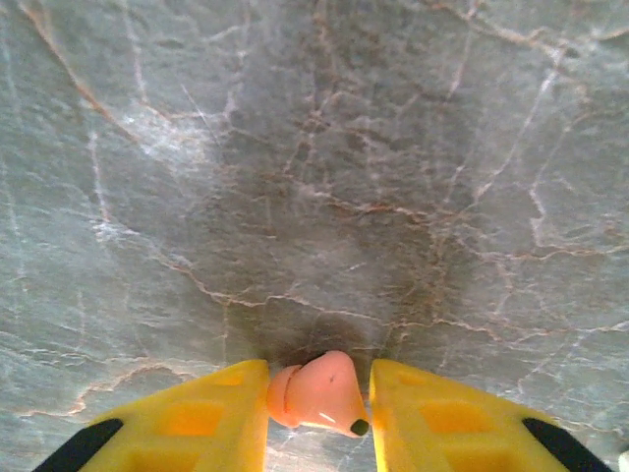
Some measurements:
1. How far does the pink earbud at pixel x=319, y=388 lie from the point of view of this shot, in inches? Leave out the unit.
3.1
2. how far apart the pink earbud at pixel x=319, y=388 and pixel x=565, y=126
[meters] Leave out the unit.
0.065
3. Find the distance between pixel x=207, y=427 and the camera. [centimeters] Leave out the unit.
7.2
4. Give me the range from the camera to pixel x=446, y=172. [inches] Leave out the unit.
2.4
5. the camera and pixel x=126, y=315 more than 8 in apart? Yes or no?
No.
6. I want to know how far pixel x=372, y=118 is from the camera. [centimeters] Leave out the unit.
5.6
